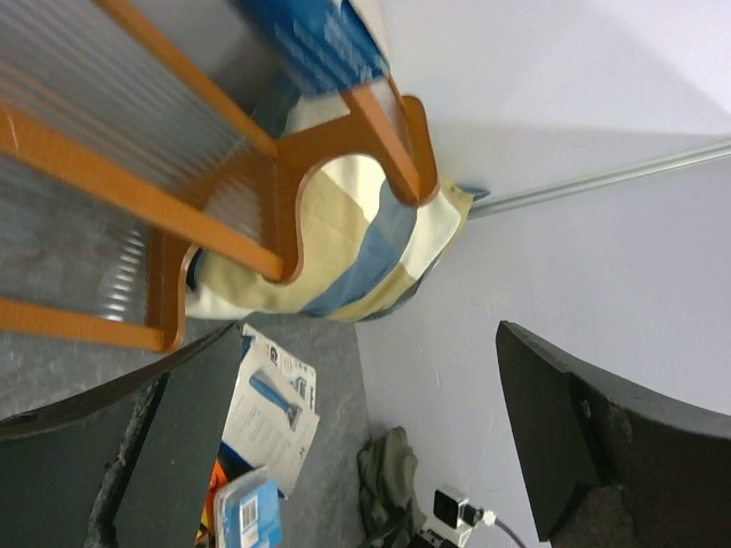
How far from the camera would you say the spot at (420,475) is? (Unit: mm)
992 mm
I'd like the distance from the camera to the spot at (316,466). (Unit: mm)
721 mm
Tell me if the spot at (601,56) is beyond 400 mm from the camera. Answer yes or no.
yes
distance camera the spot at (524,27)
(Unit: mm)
540 mm
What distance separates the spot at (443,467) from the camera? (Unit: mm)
981 mm
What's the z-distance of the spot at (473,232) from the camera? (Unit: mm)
1057 mm
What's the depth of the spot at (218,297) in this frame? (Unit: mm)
479 mm
